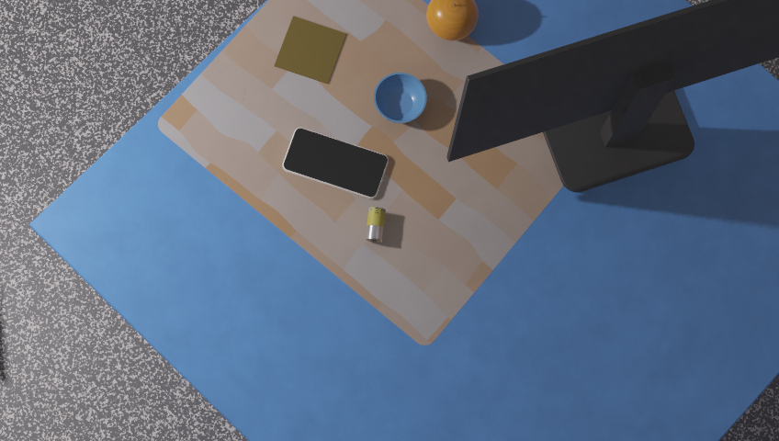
Find the distance between the tile at column 310, row 50 and the camera. Roughly is fine.
Approximately 8 feet

I'd like the distance from the camera to the monitor at column 618, row 85. Roughly is fine.
Approximately 7 feet

I'd like the distance from the camera to the battery at column 375, row 224. Roughly is fine.
Approximately 8 feet

Estimate the camera's range to the bowl at column 400, row 97. Roughly is fine.
Approximately 8 feet

what is distance of the point at column 559, row 169 to the camera
Roughly is fine.
Approximately 8 feet

If I'm looking through this camera, how far away is the point at column 704, row 14? Roughly is fine.
Approximately 6 feet

